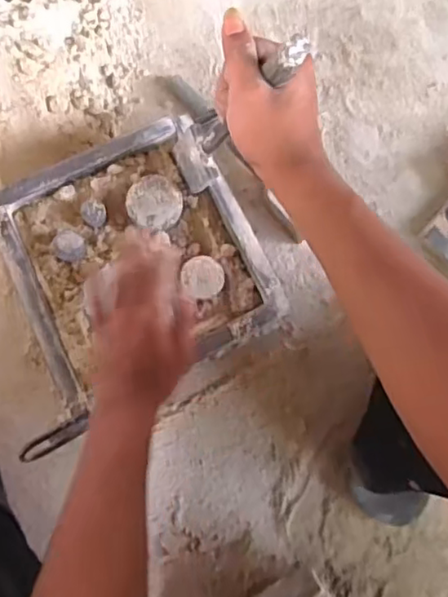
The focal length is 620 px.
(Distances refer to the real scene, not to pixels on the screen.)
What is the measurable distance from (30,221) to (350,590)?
506 mm

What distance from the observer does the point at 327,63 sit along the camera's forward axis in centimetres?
78.3

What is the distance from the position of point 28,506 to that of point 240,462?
0.232 meters

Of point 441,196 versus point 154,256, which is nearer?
point 154,256

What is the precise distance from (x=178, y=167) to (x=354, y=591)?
0.475 meters

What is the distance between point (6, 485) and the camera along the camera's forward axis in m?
0.692

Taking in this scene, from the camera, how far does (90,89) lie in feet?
2.404

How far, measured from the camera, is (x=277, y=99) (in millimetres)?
397

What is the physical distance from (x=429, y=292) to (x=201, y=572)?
47.1 cm

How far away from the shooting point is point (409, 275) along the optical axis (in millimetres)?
372

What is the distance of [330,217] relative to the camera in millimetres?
395

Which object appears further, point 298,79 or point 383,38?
point 383,38

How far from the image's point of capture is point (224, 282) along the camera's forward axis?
25.10 inches

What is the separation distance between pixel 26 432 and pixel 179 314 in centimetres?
27.7

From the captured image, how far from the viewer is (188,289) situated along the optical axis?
62.3 cm

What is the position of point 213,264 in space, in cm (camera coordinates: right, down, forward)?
(-1.1, -3.6, 62.8)

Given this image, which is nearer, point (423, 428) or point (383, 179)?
point (423, 428)

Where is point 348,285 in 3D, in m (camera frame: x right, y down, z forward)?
(0.076, -0.010, 0.396)

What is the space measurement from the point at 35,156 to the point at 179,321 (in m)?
0.294

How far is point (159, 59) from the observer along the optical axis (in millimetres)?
767

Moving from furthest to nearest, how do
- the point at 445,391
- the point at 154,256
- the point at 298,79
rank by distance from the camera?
the point at 154,256 > the point at 298,79 > the point at 445,391

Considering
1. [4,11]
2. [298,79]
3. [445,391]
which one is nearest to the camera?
[445,391]

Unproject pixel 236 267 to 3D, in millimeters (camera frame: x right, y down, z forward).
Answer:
(12, -34, 645)
